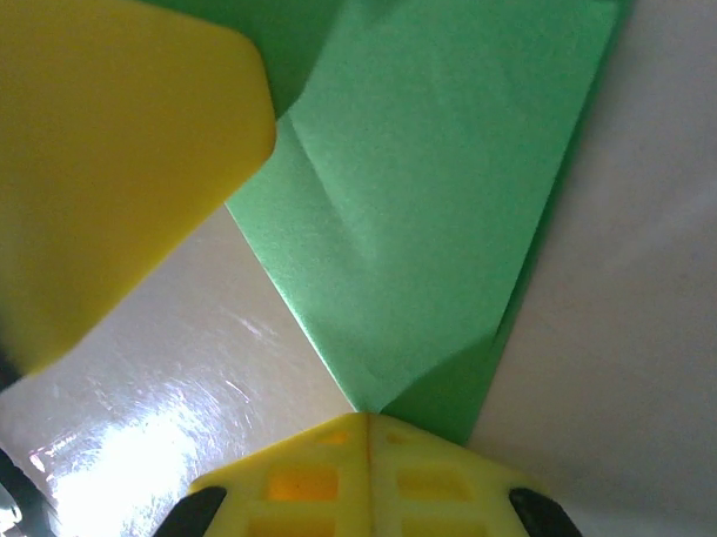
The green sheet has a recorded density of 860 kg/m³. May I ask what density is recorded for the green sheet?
The recorded density of the green sheet is 860 kg/m³.
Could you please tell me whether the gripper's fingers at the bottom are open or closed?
The fingers are closed, meeting in the middle.
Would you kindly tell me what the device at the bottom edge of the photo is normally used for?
It is normally used for gripping and picking up objects.
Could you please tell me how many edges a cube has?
Twelve edges
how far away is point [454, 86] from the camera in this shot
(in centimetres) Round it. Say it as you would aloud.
Six centimetres.
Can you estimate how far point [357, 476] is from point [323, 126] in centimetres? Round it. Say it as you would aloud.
Five centimetres.
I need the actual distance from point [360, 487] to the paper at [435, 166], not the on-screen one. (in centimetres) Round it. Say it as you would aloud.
Five centimetres.
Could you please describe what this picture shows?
A close-up view shows a green, paper-like sheet on a pale, shiny surface, with a smooth yellow object at the upper left and yellow gripper fingers with black parts at the bottom edge.
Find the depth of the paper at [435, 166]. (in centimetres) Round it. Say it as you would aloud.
Seven centimetres.
